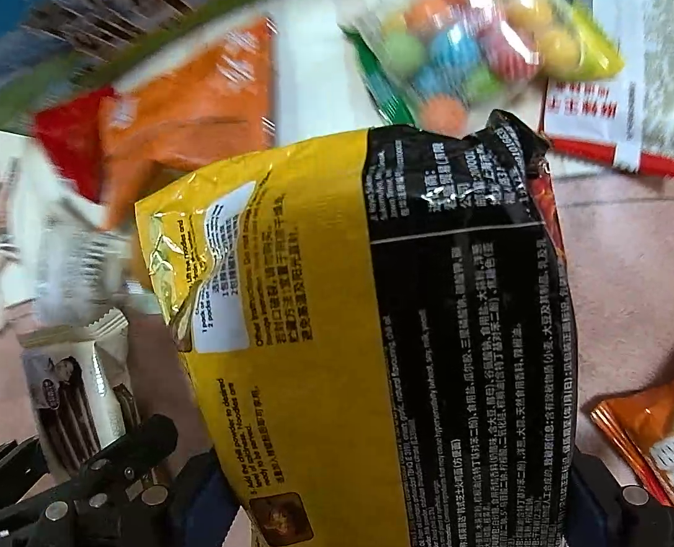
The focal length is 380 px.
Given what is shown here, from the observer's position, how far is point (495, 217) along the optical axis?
62 millimetres

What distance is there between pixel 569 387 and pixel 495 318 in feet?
0.07

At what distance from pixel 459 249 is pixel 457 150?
0.02m

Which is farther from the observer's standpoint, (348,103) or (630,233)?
(348,103)

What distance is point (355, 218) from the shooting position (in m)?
0.07

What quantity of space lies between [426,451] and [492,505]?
2.2cm

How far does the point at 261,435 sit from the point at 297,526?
2.7 centimetres

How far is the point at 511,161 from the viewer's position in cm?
6.6

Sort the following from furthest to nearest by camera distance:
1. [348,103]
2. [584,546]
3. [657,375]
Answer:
1. [348,103]
2. [657,375]
3. [584,546]

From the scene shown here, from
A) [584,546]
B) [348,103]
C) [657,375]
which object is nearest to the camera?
[584,546]

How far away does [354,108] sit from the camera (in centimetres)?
19.1

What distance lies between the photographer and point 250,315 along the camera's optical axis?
0.07 metres

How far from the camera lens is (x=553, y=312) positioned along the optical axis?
61 millimetres

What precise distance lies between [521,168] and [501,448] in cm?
5.6

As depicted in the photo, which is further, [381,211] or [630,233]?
[630,233]

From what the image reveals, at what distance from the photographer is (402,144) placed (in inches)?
2.92

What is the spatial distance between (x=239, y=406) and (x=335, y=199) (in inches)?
1.83

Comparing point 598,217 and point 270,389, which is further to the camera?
point 598,217

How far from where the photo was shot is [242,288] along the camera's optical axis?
0.07 meters

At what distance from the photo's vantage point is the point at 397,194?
66mm

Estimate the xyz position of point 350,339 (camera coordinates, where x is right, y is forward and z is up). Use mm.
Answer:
(2, 70, -12)

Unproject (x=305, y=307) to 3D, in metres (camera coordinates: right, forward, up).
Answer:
(-0.006, 0.071, -0.006)

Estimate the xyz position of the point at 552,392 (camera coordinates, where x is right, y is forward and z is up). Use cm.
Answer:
(4.1, 6.2, -2.2)
